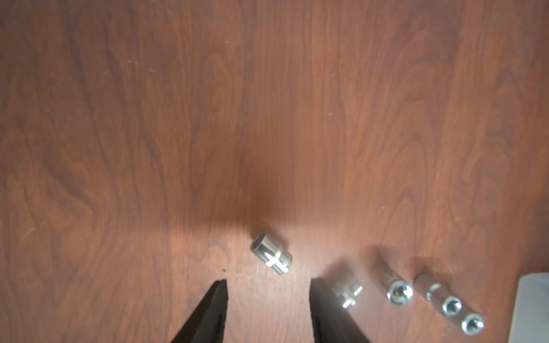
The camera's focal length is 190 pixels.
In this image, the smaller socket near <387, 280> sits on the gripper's right.
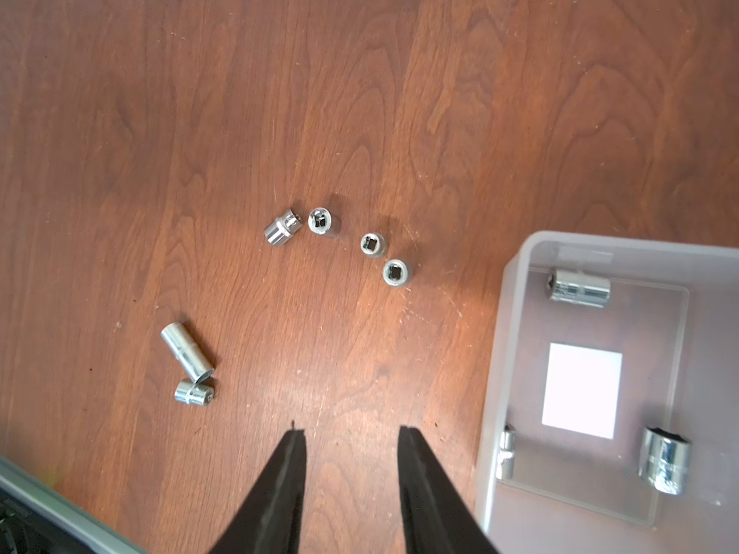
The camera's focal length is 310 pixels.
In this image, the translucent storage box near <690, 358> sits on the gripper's right.
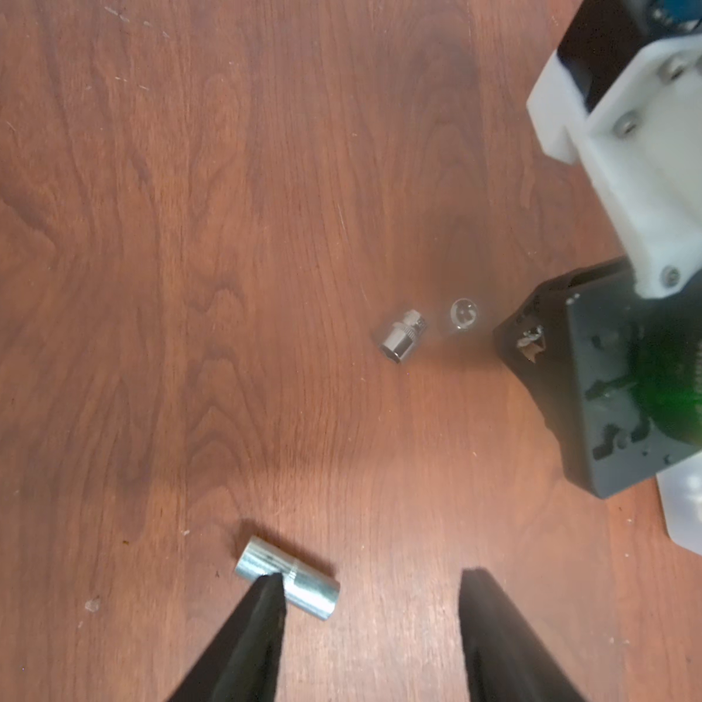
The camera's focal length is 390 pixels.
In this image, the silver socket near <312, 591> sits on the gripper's left.
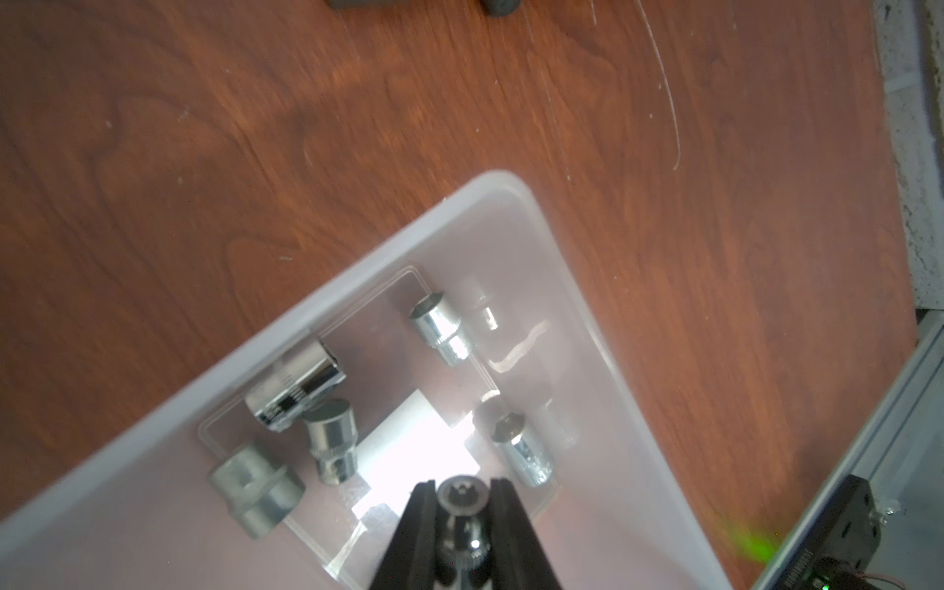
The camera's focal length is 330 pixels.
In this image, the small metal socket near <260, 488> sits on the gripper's left.
